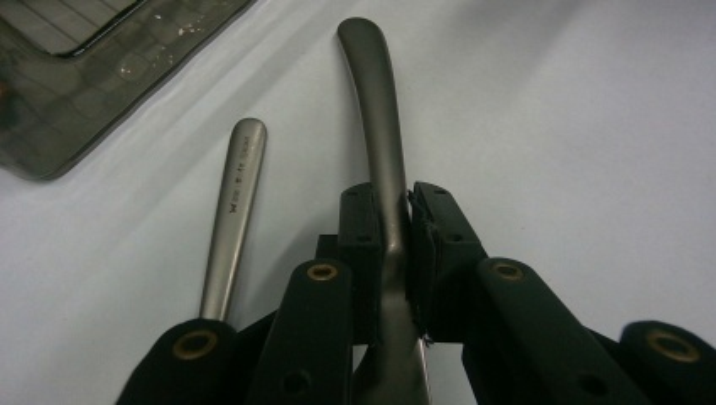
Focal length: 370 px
What's the depth of the metal handle @ (377,110) in this frame? Round it. -> 0.11 meters.
What's the depth of the dull steel utensil handle @ (384,142) in this frame? Round it. -> 0.10 meters.
What's the depth of point (189,196) in this frame? Round it. -> 0.13 meters.
What's the depth of point (66,172) in this frame? Round it. -> 0.13 meters.
What's the depth of point (652,64) in this frame? Round it. -> 0.15 meters.
